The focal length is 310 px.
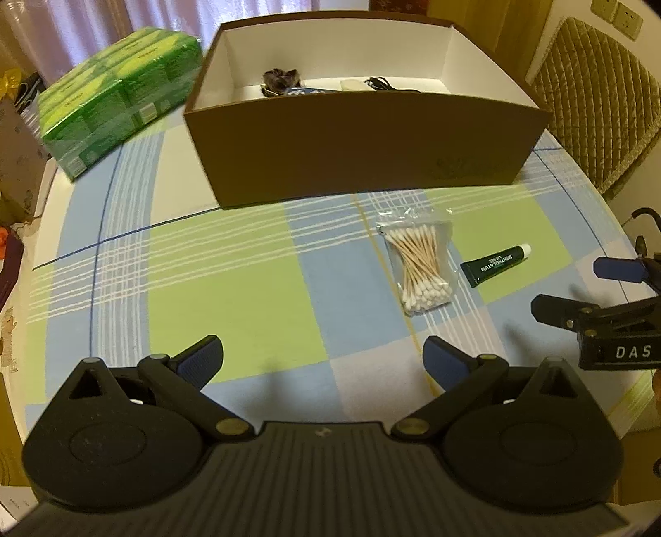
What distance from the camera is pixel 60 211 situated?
0.30 metres

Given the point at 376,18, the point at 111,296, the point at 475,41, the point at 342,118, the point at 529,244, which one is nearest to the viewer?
the point at 342,118

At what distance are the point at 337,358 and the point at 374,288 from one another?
67 millimetres

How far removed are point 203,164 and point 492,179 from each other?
0.989ft

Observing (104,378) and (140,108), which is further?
(140,108)

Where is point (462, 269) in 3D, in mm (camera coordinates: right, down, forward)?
(129, 7, 264)

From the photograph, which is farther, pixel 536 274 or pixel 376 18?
pixel 376 18

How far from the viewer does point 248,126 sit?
0.21 metres

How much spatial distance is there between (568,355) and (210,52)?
1.588ft

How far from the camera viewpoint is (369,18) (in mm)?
326

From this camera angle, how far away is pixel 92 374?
0.07 m

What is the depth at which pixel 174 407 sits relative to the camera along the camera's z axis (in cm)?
6.8

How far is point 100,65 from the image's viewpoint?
12.73 inches

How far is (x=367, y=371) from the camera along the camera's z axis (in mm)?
222

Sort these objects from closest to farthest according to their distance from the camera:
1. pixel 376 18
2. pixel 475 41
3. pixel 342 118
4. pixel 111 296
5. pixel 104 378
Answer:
pixel 104 378
pixel 342 118
pixel 111 296
pixel 475 41
pixel 376 18

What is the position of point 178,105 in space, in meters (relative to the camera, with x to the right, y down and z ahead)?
(-0.224, -0.243, 0.394)

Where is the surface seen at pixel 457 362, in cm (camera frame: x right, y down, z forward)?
(5.0, 3.7, 10.1)

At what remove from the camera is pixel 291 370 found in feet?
0.73

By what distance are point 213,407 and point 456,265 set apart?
25.2 centimetres

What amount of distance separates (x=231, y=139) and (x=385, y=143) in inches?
5.09

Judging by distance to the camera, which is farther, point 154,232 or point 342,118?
point 154,232

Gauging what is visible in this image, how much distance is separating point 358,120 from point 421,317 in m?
0.17

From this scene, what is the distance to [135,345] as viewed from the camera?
22.9 cm
